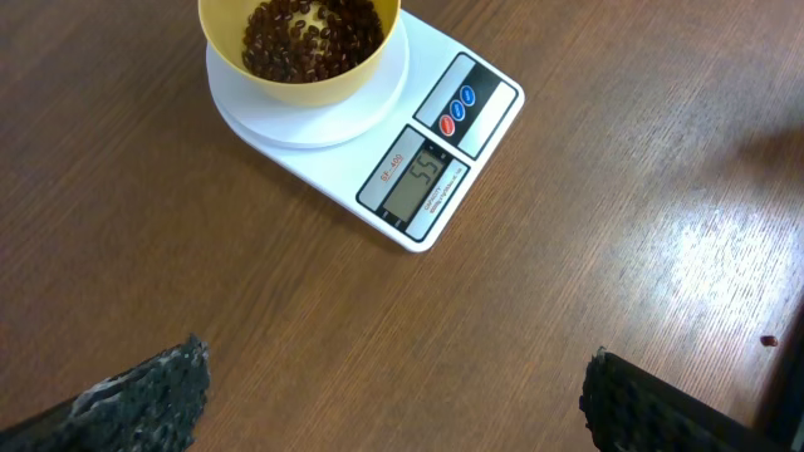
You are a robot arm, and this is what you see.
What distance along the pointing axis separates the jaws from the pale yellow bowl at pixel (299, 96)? 17 cm
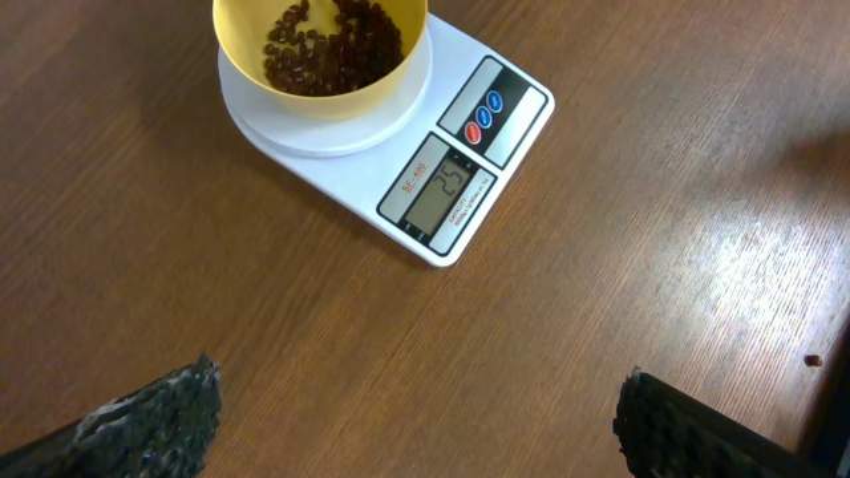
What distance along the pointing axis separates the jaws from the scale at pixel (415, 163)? 21 cm
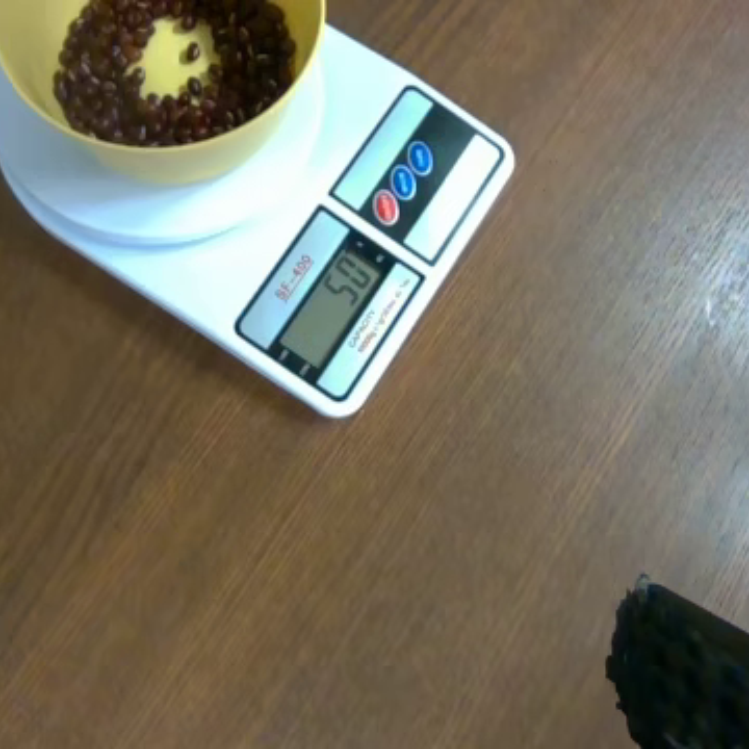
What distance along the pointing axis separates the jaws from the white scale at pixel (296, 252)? 21 cm
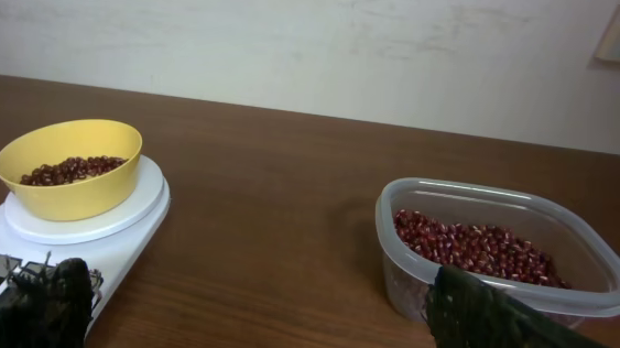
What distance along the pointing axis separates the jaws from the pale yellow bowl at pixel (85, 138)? 27 cm
